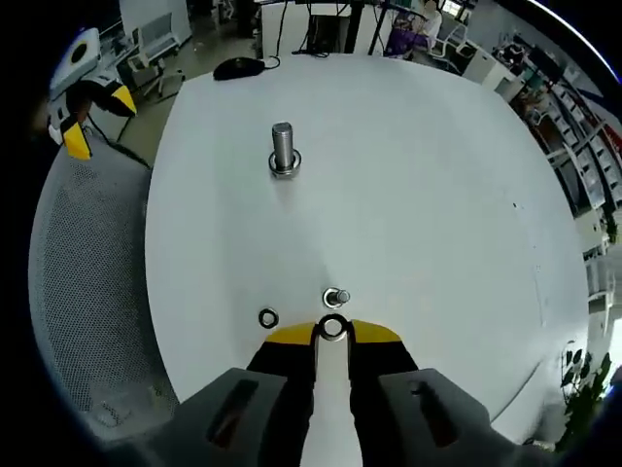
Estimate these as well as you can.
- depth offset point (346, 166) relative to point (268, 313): 6.4 cm
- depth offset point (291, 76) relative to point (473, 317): 11.3 cm
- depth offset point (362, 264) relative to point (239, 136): -4.0 cm
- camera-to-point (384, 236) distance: 21.6 cm
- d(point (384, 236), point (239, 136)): 23.0 cm
